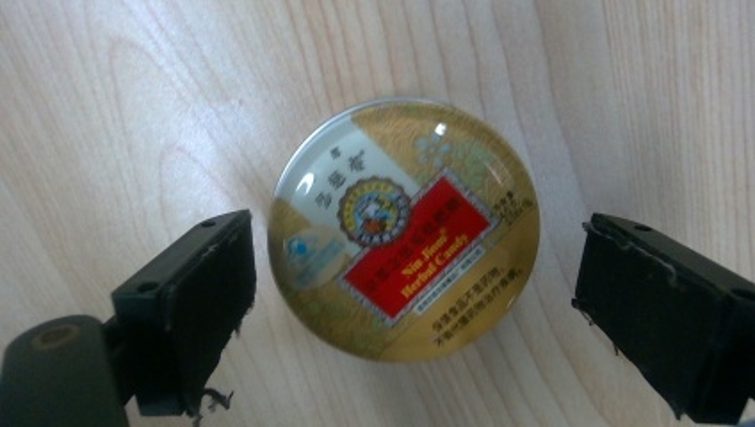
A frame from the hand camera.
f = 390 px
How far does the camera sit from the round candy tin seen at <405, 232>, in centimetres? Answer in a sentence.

From the viewpoint of this photo, the round candy tin seen at <405, 232> is 9.7 centimetres away.

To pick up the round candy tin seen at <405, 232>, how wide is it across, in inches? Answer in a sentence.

To grasp the round candy tin seen at <405, 232>, the gripper must open about 2.7 inches.

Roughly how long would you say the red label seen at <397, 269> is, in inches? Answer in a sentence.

Along its longest axis, the red label seen at <397, 269> measures 1.4 inches.

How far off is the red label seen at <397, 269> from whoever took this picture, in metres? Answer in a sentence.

Seen from the camera, the red label seen at <397, 269> lies at a depth of 0.100 metres.

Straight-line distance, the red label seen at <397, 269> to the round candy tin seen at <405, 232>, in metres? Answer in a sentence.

The distance of the red label seen at <397, 269> from the round candy tin seen at <405, 232> is about 0.010 metres.

